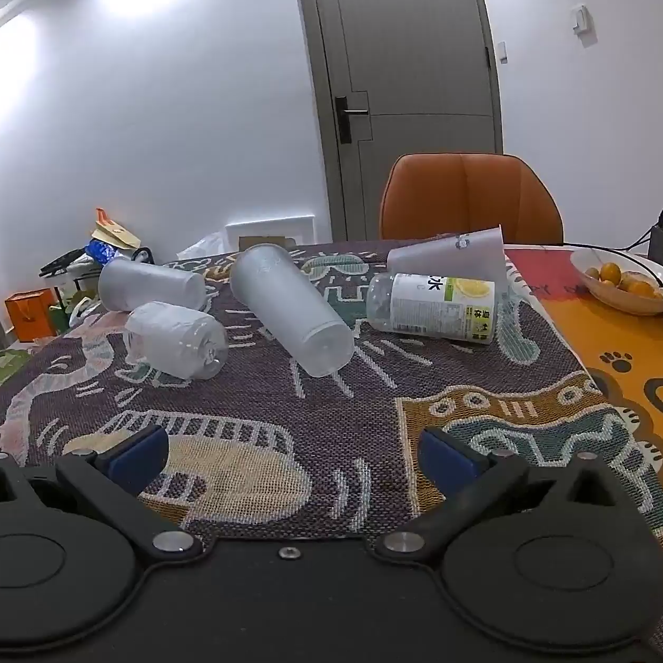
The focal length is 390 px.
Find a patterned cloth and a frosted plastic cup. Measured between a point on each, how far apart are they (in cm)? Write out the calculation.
Patterned cloth: at (277, 451), depth: about 27.9 cm
Frosted plastic cup: at (268, 282), depth: about 40.6 cm
Difference in the image plane: about 14.0 cm
Depth difference = 40.6 - 27.9 = 12.7 cm
Total distance = sqrt(difference in the image plane^2 + depth difference^2) = sqrt(14.0^2 + 12.7^2) = 18.9 cm
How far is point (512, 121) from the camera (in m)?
1.341
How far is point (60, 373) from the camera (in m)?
0.423
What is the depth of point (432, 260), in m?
0.441
